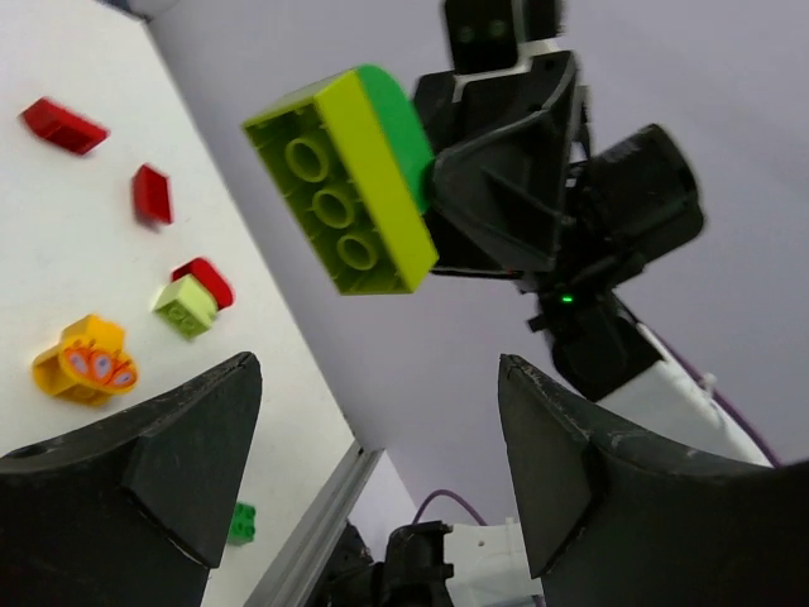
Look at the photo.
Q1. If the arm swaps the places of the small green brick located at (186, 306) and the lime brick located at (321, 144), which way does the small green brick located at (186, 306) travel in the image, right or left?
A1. right

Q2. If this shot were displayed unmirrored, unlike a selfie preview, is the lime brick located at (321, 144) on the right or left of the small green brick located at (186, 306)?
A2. right

